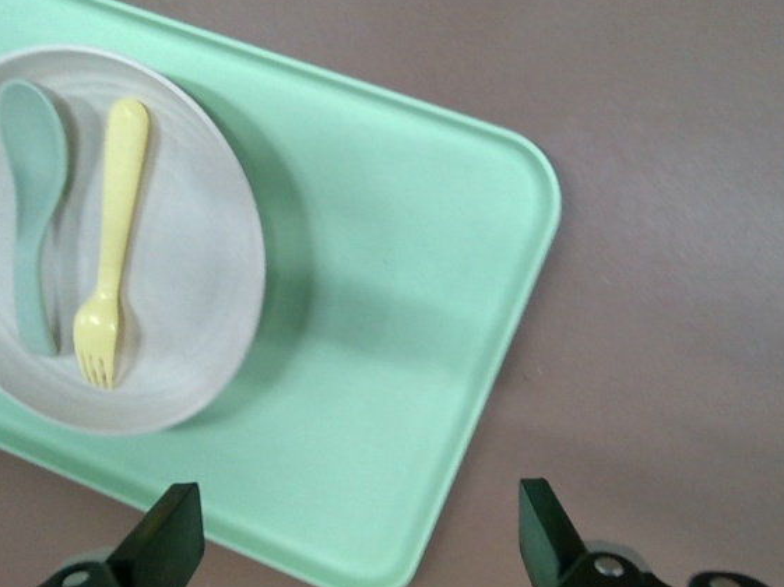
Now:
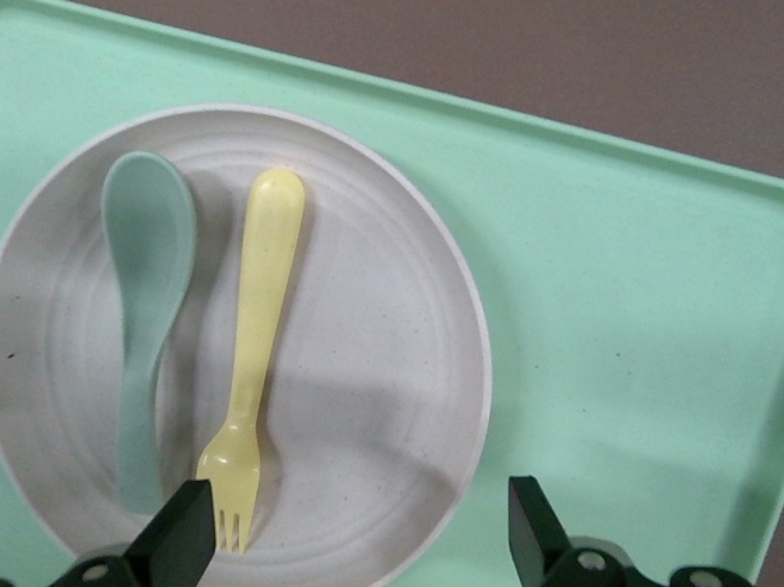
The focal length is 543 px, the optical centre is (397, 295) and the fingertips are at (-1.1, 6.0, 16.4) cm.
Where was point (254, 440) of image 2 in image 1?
[115, 306]
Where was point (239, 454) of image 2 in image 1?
[105, 316]
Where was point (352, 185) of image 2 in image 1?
[183, 116]
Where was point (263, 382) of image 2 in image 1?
[121, 263]
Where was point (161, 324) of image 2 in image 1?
[43, 215]
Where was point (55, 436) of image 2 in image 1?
out of view
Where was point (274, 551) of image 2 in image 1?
[134, 389]
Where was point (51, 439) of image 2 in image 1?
out of view
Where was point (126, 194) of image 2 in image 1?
[11, 112]
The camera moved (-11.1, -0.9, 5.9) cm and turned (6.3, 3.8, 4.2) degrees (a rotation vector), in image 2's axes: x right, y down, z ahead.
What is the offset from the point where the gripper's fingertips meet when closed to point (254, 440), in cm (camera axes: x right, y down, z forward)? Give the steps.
In image 1: (115, 306)
Lens distortion: small
Corrected for the turn = (115, 306) rotated by (-6.3, -3.8, -4.2) degrees = (68, 391)
Parallax in x = 68 − 254 = -186 px
Pixels from centre = 68 − 397 = -329 px
Depth = (focal length × move right − pixels from centre × move ahead) / parallax = (543 × (-11.1) − (-329) × 5.9) / (-186) = (-6027.3 − (-1941.1)) / (-186) = -4086.2 / (-186) = 22.0 cm
Right of the camera = (x − centre x) × depth / focal length = (254 − 397) × 22.0 / 543 = -5.8 cm
Down from the camera = (y − centre y) × depth / focal length = (440 − 295) × 22.0 / 543 = 5.9 cm
From the fingertips = (right, down, depth) − fingertips = (-5.8, 5.9, 22.0) − (-1.1, 6.0, 16.4) = (-4.7, -0.1, 5.6) cm
Between the fingers? no
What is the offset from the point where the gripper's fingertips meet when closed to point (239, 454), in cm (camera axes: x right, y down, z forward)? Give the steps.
In image 1: (105, 316)
Lens distortion: small
Corrected for the turn = (105, 316) rotated by (-6.3, -3.8, -4.2) degrees = (57, 402)
Parallax in x = 57 − 239 = -182 px
Pixels from centre = 57 − 397 = -340 px
Depth = (focal length × move right − pixels from centre × move ahead) / parallax = (543 × (-11.1) − (-340) × 5.9) / (-182) = (-6027.3 − (-2006)) / (-182) = -4021.3 / (-182) = 22.1 cm
Right of the camera = (x − centre x) × depth / focal length = (239 − 397) × 22.1 / 543 = -6.4 cm
Down from the camera = (y − centre y) × depth / focal length = (454 − 295) × 22.1 / 543 = 6.5 cm
From the fingertips = (right, down, depth) − fingertips = (-6.4, 6.5, 22.1) − (-1.1, 6.0, 16.4) = (-5.3, 0.5, 5.7) cm
Between the fingers? no
